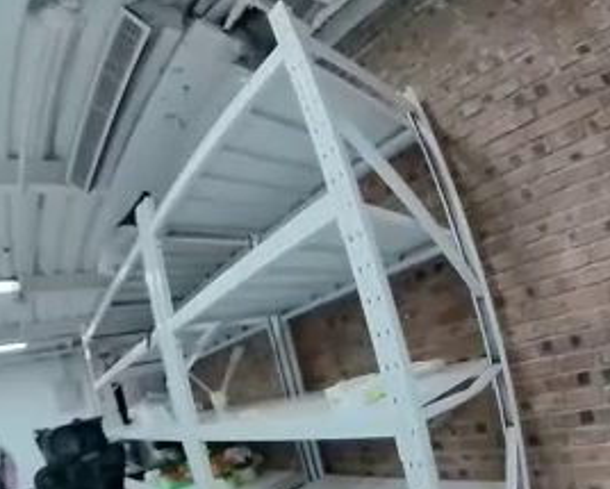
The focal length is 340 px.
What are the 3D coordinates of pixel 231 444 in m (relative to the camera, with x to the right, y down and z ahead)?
(-0.471, 1.227, 1.854)

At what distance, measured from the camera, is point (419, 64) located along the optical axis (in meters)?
1.311

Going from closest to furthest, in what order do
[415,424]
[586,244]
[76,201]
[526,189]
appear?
[415,424], [586,244], [526,189], [76,201]

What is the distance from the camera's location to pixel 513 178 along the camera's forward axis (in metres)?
1.043

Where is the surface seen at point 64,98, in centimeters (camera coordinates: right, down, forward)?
(-135.7, -92.5, 179.9)

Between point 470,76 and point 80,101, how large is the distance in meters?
2.005

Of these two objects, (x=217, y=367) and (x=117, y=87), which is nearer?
(x=117, y=87)

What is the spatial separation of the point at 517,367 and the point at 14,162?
2.964 meters

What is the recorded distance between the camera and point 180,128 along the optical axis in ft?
6.258

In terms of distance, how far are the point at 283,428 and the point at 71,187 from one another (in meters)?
2.320

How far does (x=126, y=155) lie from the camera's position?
6.391 feet

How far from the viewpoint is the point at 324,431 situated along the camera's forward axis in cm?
64.9

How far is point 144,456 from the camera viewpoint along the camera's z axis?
2.563 meters

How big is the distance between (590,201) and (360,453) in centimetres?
130.0

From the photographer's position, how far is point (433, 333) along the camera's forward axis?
1.182 metres

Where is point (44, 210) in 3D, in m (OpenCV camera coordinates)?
(-2.158, -0.405, 2.555)

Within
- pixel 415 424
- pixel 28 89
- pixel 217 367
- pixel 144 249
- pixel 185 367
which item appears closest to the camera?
pixel 415 424

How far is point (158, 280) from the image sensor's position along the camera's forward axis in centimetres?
132.8

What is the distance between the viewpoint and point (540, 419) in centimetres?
86.6

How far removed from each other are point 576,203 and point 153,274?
1.504m

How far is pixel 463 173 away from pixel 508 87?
33.2cm

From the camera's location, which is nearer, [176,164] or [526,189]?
[526,189]

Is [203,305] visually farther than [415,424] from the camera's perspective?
Yes
